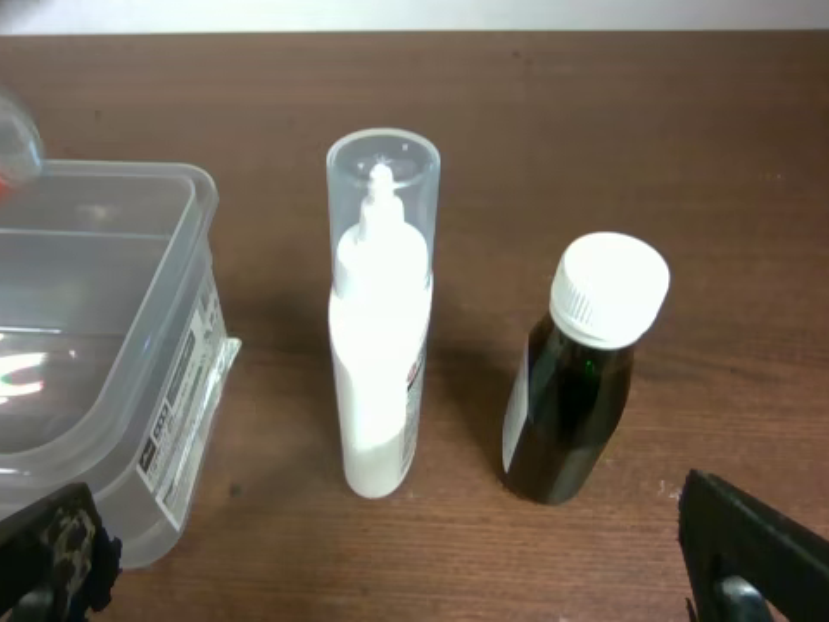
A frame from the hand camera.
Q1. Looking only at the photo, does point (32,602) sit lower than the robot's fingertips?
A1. Yes.

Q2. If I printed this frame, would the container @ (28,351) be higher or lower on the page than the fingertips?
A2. In the frame, the container @ (28,351) appears higher than the fingertips.

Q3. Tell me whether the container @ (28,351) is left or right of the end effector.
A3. Hmm, left.

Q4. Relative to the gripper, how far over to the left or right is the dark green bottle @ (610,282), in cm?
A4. Looks like 6.7 cm to the right.

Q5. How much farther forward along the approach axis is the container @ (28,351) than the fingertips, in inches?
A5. 7.0 in more.

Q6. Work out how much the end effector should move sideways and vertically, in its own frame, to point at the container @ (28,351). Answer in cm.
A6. Move the gripper 17.5 cm to the left and 6.7 cm down.

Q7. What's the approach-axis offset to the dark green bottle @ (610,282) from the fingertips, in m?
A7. Approx. 0.072 m.

